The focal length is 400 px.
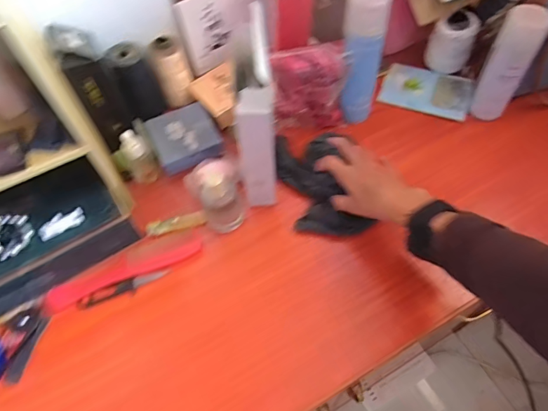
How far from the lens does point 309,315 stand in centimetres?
51.5

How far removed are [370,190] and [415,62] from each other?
35.0cm

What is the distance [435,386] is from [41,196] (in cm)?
114.4

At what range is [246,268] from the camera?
53.2 centimetres

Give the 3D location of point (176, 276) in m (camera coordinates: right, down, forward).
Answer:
(-0.128, 0.093, 0.531)

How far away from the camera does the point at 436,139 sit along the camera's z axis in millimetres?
731

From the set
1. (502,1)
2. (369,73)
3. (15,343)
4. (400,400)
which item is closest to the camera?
(15,343)

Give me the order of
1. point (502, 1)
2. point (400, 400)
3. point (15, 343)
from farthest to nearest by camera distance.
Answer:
1. point (400, 400)
2. point (502, 1)
3. point (15, 343)

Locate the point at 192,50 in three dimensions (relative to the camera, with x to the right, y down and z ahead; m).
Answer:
(-0.132, -0.252, 0.657)

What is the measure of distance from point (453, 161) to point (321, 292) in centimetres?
39.5

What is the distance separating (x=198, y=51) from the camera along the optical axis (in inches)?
26.14

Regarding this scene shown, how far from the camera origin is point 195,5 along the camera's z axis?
61.5 centimetres

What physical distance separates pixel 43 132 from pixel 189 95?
0.257 meters

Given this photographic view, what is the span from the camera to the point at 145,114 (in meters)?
0.659

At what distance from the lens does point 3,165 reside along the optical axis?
44.3 cm

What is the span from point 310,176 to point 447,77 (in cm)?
34.0

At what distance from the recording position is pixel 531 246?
32.7 cm

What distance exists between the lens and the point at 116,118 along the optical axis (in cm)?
58.7

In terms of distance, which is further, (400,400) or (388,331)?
(400,400)

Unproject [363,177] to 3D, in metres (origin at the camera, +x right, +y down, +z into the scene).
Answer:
(0.112, -0.034, 0.499)

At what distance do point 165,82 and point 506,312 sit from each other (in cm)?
56.2

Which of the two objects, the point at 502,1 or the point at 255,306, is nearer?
the point at 255,306
